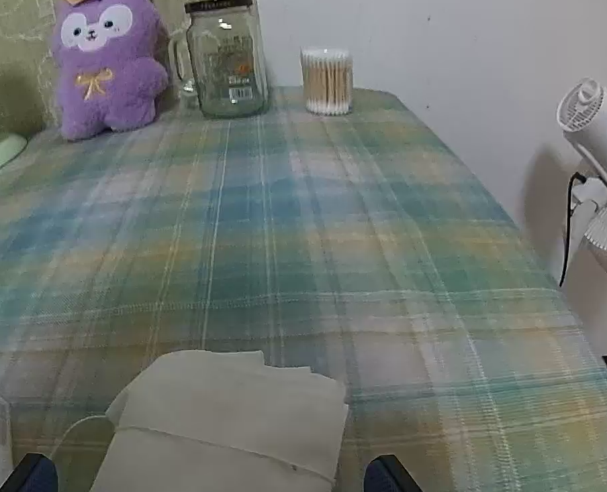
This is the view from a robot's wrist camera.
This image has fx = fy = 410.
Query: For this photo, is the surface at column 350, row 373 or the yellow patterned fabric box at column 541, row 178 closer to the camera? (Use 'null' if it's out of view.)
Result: null
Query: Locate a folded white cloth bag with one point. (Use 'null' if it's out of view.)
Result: column 213, row 488
